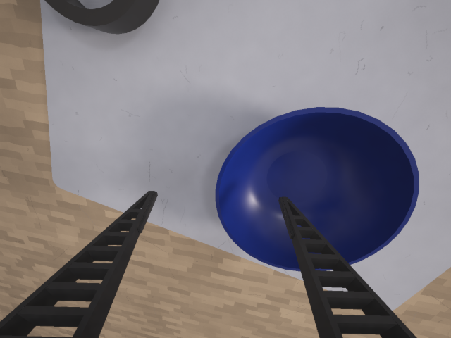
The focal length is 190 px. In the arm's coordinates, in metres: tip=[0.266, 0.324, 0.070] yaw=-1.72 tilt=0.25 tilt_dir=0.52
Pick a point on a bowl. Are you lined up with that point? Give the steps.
Bowl: at (323, 179)
Spot straight below the gripper: (218, 195)
Error right in the picture: about 0.089 m
Error up in the picture: about 0.004 m
Picture right, in the arm's axes = (cos(yaw), sin(yaw)) = (cos(-1.72), sin(-1.72)) = (-0.149, -0.989)
Picture up, in the arm's axes = (-sin(yaw), cos(yaw)) = (0.989, -0.149)
Move = error right * picture right + error up * picture up = 0.089 * (-0.149, -0.989) + 0.004 * (0.989, -0.149) = (-0.009, -0.089) m
New position = tip + move = (0.266, 0.324) + (-0.009, -0.089) = (0.257, 0.235) m
Distance to move = sqrt((-0.009)^2 + (-0.089)^2) = 0.089 m
Lined up (within 0.02 m)? 0.089 >= 0.02, so no
